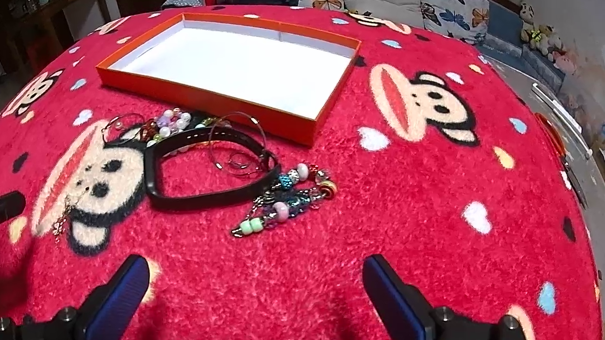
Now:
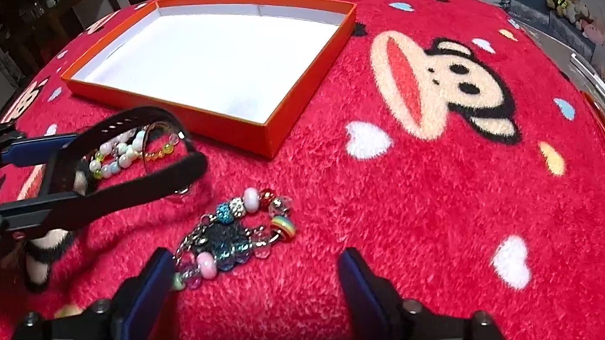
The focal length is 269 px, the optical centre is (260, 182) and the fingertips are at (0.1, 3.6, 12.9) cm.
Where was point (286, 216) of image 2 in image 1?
[330, 181]
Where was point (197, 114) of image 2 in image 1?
[260, 109]
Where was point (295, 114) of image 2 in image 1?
[324, 118]
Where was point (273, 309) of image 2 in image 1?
[330, 239]
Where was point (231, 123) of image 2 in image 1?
[288, 117]
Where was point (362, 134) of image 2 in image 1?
[370, 135]
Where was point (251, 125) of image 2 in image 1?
[304, 119]
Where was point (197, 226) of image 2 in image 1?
[264, 189]
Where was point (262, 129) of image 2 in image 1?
[312, 123]
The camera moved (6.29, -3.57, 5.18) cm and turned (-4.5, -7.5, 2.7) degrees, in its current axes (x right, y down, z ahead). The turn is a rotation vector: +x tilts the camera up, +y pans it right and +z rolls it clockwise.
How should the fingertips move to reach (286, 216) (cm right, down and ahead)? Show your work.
Same point in image 1: (330, 181)
Lens distortion: small
With the camera's turn undone = (330, 181) rotated by (4.5, 7.5, -2.7) degrees = (369, 155)
Disparity in x = 369 − 286 = 83 px
Pixels from centre = 369 − 260 = 109 px
Depth = (focal length × move right − pixels from centre × move ahead) / disparity = (269 × 6.29 − 109 × 5.18) / 83 = (1692.01 − 564.62) / 83 = 1127.39 / 83 = 13.6 cm
Right of the camera = (x − centre x) × depth / focal length = (286 − 260) × 13.6 / 269 = 1.3 cm
Down from the camera = (y − centre y) × depth / focal length = (216 − 182) × 13.6 / 269 = 1.7 cm
Offset = (right, down, depth) − fingertips = (1.3, 1.7, 13.6) − (0.1, 3.6, 12.9) = (1.2, -1.9, 0.7) cm
Would closing now pinch that exact spot? maybe
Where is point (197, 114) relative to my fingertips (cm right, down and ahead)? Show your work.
Same point in image 1: (260, 109)
Lens distortion: small
With the camera's turn undone = (260, 109) rotated by (4.5, 7.5, -2.7) degrees = (292, 84)
Disparity in x = 292 − 197 = 95 px
Pixels from centre = 292 − 260 = 32 px
Depth = (focal length × move right − pixels from centre × move ahead) / disparity = (269 × 6.29 − 32 × 5.18) / 95 = (1692.01 − 165.76) / 95 = 1526.25 / 95 = 16.1 cm
Right of the camera ≈ -3.9 cm
Down from the camera ≈ -4.2 cm
Offset = (right, down, depth) − fingertips = (-3.9, -4.2, 16.1) − (0.1, 3.6, 12.9) = (-4.0, -7.8, 3.2) cm
Would closing now pinch that exact spot? no
